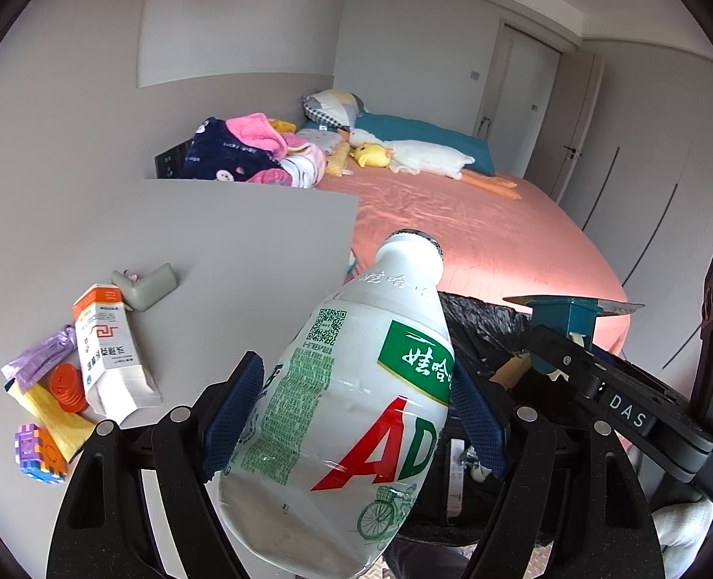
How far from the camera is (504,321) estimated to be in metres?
0.455

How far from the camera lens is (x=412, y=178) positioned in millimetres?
1438

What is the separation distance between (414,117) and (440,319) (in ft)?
10.072

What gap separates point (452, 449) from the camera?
43.7cm

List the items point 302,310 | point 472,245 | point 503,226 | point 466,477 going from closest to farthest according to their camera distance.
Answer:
point 302,310 → point 466,477 → point 472,245 → point 503,226

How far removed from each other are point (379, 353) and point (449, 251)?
94.3cm

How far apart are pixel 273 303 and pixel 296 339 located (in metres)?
0.196

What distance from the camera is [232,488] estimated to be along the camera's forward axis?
6.7cm

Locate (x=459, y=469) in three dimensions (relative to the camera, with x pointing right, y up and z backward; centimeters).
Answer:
(18.1, -31.6, -40.7)

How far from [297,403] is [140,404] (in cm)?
18.0

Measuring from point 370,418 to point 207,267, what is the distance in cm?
29.9

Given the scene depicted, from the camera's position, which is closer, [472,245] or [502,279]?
[502,279]

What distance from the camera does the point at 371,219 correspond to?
1013 mm

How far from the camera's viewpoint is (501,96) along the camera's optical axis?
3018 millimetres

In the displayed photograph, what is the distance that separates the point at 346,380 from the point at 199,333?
214 millimetres

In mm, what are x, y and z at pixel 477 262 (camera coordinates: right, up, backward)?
(422, 95, -943)

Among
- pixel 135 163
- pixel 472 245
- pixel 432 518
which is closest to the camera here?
pixel 432 518

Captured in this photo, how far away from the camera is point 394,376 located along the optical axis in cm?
8.4

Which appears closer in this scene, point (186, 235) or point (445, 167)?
point (186, 235)

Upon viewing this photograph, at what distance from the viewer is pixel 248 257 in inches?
13.01

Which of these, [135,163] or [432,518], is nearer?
[432,518]

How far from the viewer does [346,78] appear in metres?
2.283

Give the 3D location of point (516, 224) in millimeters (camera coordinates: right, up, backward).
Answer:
(792, 321, -1239)
